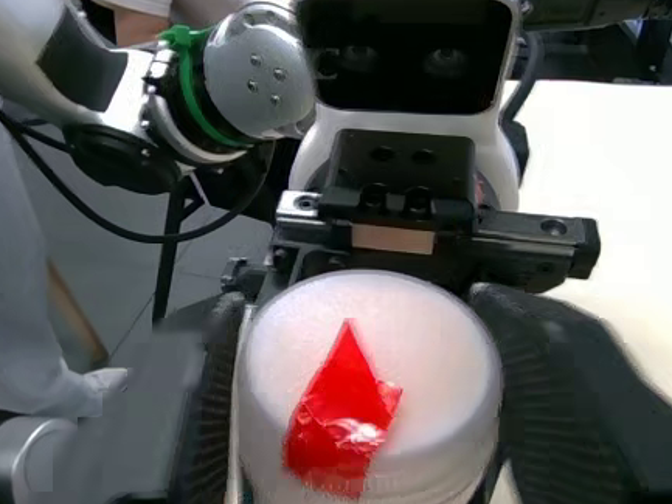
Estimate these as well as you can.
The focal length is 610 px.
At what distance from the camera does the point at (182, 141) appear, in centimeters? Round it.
About 30 centimeters.
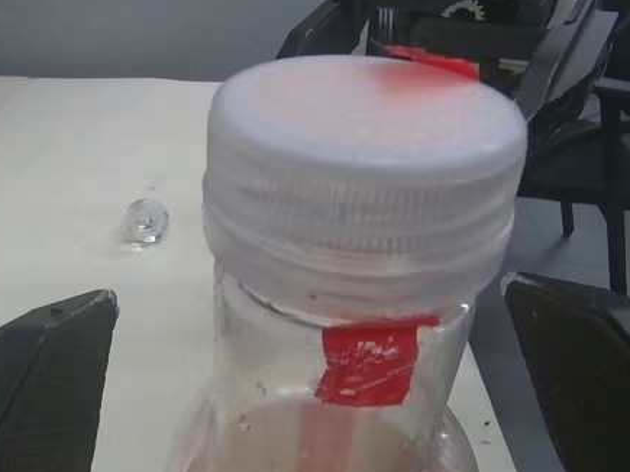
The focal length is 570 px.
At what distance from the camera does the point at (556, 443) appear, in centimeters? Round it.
About 8 centimeters.
